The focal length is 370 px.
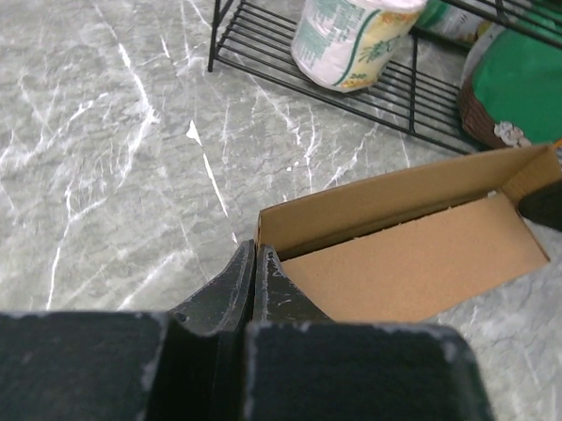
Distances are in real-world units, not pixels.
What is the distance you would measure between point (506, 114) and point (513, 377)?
0.237m

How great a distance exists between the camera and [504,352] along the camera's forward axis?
29.9 centimetres

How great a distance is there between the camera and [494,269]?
8.19 inches

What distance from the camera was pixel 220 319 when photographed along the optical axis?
76mm

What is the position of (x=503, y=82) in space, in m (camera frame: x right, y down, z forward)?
(0.208, -0.121, 0.345)

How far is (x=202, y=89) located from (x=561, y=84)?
1.041 feet

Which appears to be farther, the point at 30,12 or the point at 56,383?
the point at 30,12

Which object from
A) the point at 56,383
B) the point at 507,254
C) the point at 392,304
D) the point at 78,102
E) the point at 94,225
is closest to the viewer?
the point at 56,383

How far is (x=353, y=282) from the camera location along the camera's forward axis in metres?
0.187

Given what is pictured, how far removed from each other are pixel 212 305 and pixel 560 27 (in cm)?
36.5

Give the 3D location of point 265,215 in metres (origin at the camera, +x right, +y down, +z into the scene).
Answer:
(-0.006, 0.002, 0.152)

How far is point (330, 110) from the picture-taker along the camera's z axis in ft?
1.245

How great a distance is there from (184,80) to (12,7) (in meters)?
0.175

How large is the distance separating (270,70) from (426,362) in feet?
1.276

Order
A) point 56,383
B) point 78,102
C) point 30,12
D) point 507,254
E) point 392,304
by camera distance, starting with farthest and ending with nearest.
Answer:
point 30,12, point 78,102, point 507,254, point 392,304, point 56,383

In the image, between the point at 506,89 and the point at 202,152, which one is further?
the point at 506,89

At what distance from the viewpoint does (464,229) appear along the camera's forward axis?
8.47 inches

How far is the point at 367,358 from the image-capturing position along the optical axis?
32mm

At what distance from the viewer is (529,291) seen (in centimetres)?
33.4

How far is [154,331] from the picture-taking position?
0.034 meters

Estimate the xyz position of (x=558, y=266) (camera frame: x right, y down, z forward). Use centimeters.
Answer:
(26.9, 5.4, 35.7)

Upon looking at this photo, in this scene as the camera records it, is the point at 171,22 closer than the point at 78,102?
No

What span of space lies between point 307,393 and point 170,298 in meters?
0.241
